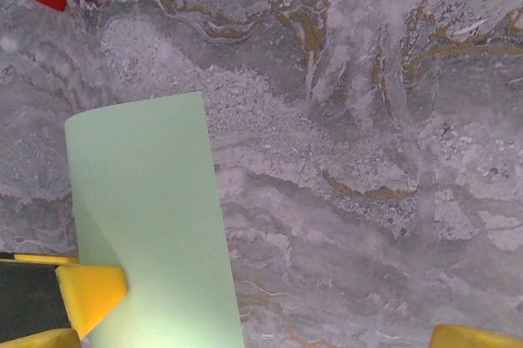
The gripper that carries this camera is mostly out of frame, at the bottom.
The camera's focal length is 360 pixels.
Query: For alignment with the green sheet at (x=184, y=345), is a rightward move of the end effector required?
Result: No
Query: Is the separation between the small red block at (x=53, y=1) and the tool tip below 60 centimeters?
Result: Yes
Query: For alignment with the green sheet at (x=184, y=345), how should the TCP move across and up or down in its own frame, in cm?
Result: Left 3.8 centimeters / down 8.1 centimeters
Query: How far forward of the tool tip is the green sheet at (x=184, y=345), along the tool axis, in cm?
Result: 7.7 centimeters
